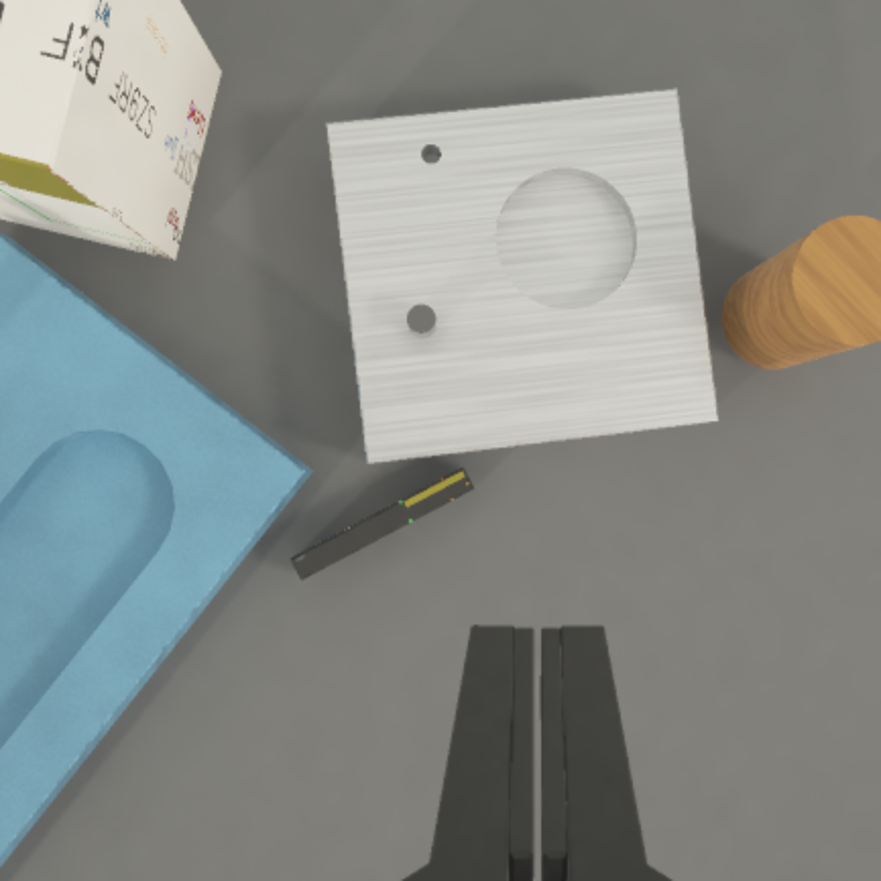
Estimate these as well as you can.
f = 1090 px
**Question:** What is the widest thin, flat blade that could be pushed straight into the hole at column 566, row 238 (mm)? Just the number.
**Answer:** 37

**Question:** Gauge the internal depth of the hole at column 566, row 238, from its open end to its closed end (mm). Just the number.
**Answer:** 7

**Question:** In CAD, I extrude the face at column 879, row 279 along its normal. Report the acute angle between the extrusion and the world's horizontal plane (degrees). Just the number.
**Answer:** 90

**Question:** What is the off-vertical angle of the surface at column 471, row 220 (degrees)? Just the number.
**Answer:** 90

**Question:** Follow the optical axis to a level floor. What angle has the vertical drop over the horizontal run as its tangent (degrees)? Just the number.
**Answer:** 89

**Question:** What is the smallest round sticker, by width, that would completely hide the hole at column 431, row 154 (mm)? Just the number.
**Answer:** 5

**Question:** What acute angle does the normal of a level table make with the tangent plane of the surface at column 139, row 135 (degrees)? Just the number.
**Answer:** 0

